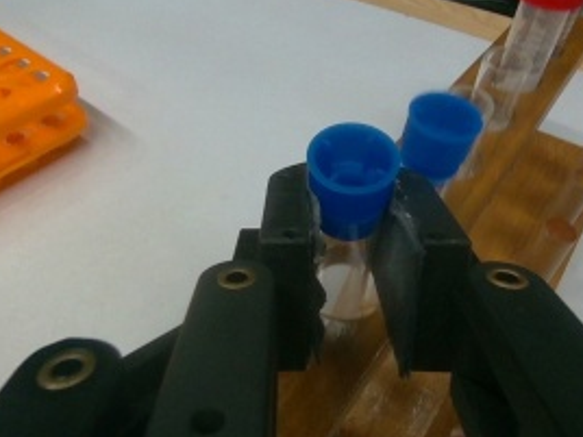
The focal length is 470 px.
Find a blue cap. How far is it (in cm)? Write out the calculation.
Location: (442, 127)
Endpoints: (418, 171), (455, 97)
Span in the image = √((455 - 418)² + (171 - 97)²) = 83 px
Actual span ≈ 1.6 cm
Depth = focal length × actual span / span in the image = 470 × 1.6 / 83 = 9.1 cm
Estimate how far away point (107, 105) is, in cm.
32.9
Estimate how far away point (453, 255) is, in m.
0.072
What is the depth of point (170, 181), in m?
0.271
